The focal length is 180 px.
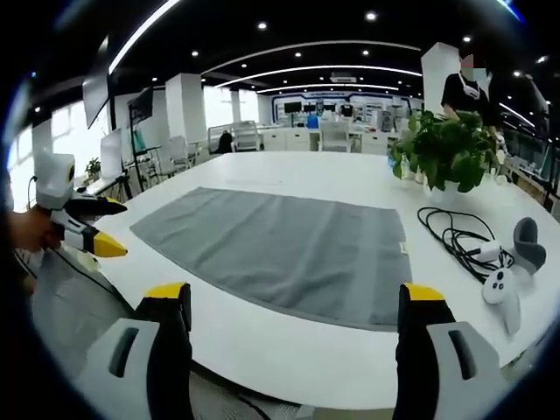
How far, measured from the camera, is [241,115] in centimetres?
603.0

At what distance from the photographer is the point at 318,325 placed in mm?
197

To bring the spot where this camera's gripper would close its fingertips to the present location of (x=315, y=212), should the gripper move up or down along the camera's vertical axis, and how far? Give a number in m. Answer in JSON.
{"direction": "up", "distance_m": 0.037}

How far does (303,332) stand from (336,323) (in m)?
0.044

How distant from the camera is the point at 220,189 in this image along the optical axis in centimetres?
65.1

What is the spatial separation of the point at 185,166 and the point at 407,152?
3440mm

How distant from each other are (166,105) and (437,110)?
5.909 m

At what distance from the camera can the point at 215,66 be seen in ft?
11.449

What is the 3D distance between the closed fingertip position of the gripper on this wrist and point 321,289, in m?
0.147

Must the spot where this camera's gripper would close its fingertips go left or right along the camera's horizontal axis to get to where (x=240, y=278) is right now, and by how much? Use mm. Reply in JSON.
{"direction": "left", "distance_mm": 92}

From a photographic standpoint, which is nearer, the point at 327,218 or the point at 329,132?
the point at 327,218

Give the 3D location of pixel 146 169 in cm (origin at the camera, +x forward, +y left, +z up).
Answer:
(188.5, 190.6, 46.9)

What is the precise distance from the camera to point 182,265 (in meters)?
0.300

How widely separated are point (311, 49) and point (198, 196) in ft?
15.410

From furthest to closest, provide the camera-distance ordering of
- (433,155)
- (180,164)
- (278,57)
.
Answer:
1. (278,57)
2. (180,164)
3. (433,155)

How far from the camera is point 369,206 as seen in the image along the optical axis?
47.3 cm

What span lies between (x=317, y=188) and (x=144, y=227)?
0.561 meters

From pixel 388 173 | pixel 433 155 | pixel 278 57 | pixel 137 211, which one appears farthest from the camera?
pixel 278 57

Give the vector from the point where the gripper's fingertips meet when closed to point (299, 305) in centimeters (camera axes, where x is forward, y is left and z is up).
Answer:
(10.1, -0.2, -8.4)

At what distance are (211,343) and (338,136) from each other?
285.2 cm

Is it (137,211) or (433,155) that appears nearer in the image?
(433,155)

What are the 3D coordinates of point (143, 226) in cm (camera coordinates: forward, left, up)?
(43.2, 44.5, -6.6)

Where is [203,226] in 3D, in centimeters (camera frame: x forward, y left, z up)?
(42.6, 21.7, -5.4)

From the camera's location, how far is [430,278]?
0.747ft

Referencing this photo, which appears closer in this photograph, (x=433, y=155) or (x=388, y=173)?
(x=433, y=155)

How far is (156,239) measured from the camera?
373mm

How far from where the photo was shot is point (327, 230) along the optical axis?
0.386 meters
